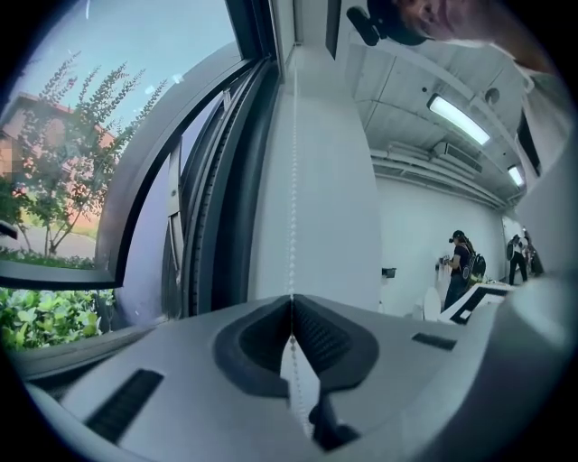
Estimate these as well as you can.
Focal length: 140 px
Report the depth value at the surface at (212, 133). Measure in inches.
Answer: Maybe 9.3 inches.
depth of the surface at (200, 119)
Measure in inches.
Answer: It's 9.9 inches away.
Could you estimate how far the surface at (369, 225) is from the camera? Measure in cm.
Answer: It's 21.9 centimetres away.
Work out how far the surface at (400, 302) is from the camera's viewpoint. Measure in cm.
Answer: Roughly 151.0 centimetres.
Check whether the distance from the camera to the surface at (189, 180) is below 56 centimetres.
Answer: yes
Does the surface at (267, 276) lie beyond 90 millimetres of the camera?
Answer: yes
